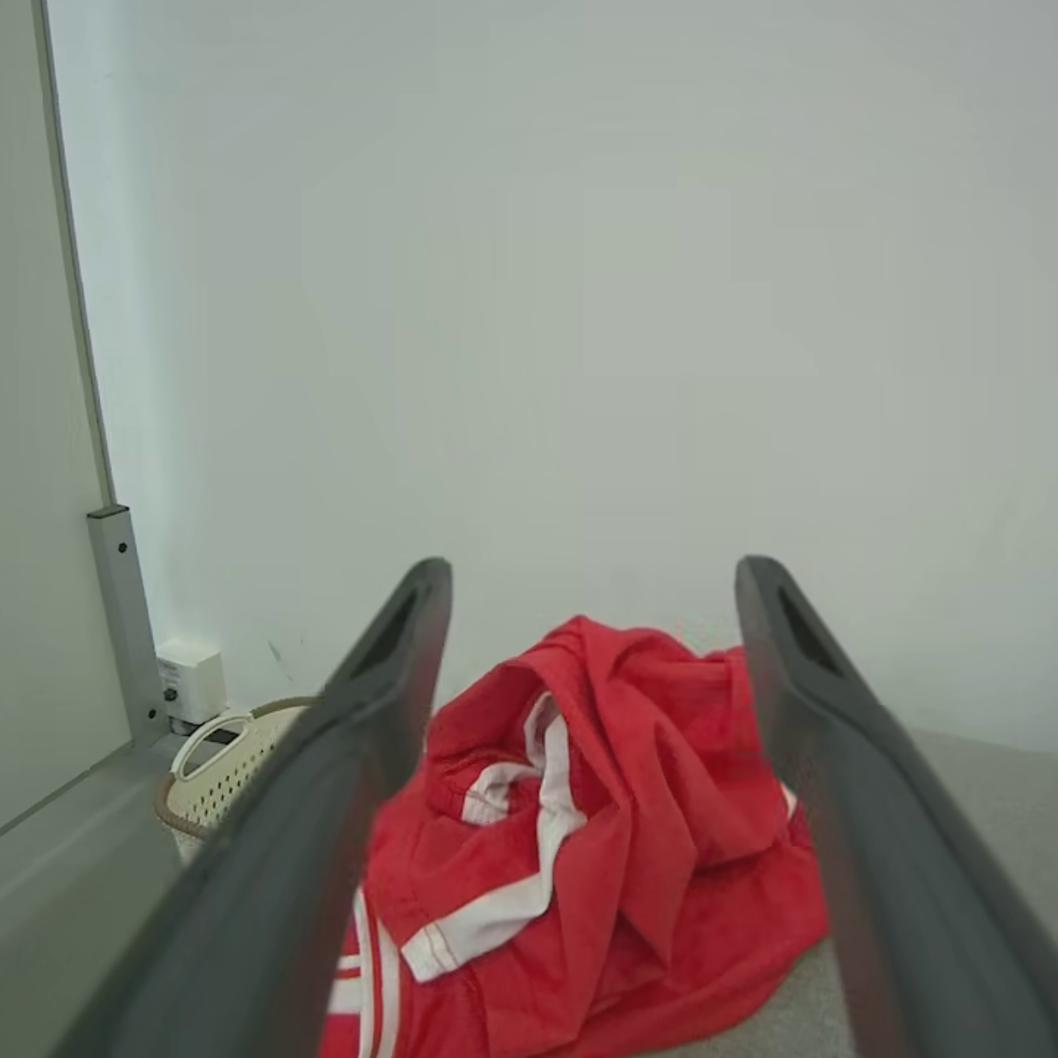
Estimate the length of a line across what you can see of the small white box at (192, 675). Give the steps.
Physical size ≈ 10.0 cm
Edges: (186, 640), (200, 723)
Size in pixels = √((200 - 186)² + (723 - 640)²) = 84 px
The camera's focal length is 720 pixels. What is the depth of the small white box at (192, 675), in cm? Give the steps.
Distance = focal length × physical size / size in pixels = 720 × 10.0 / 84 = 85.7 cm
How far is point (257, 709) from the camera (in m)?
0.80
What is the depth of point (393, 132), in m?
0.64
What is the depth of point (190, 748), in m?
0.80
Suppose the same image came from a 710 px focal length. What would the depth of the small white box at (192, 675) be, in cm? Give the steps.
Distance = focal length × physical size / size in pixels = 710 × 10.0 / 84 = 84.5 cm
